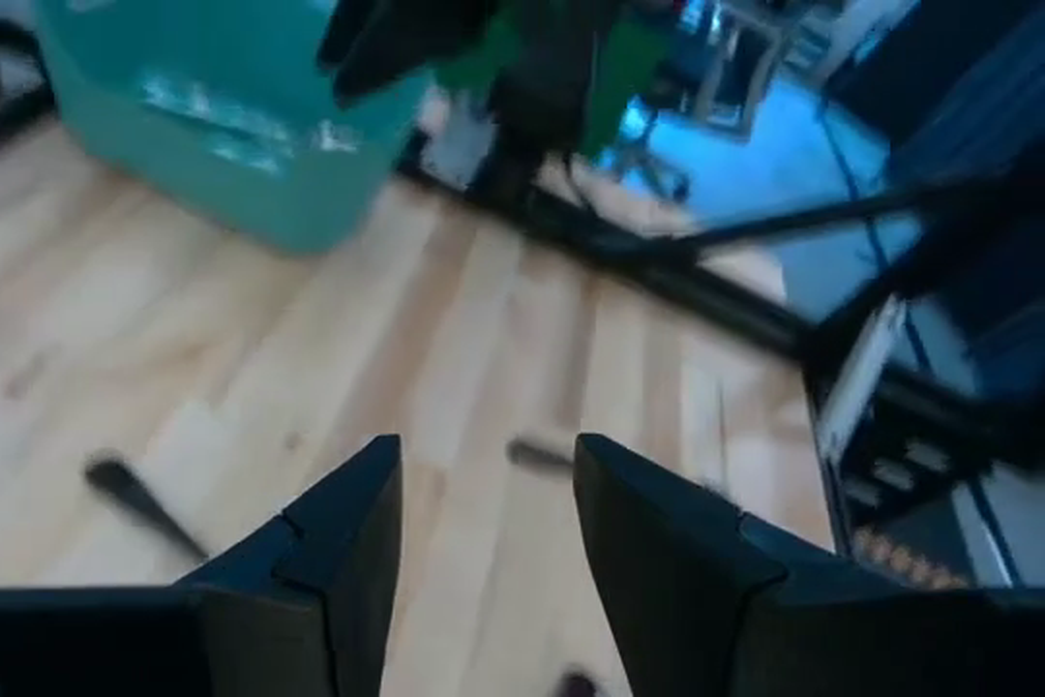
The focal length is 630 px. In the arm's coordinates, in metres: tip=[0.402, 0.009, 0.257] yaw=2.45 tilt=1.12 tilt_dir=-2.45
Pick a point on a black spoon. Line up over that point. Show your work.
Black spoon: at (113, 481)
Where the gripper would land: below the image
Gap right in the image ≈ -0.103 m
Gap up in the image ≈ 0.120 m
Image right, in the arm's axes = (cos(yaw), sin(yaw)) = (cos(2.45), sin(2.45)) = (-0.770, 0.638)
Image up, in the arm's axes = (-sin(yaw), cos(yaw)) = (-0.638, -0.770)
Move = gap right · image right + gap up · image up = -0.103 · (-0.770, 0.638) + 0.120 · (-0.638, -0.770) = (0.003, -0.158) m
New position = tip + move = (0.402, 0.009) + (0.003, -0.158) = (0.405, -0.149) m
Length of the move = √(0.003² + (-0.158)²) = 0.158 m
Already lined up (within 0.02 m)? 0.158 ≥ 0.02, so no
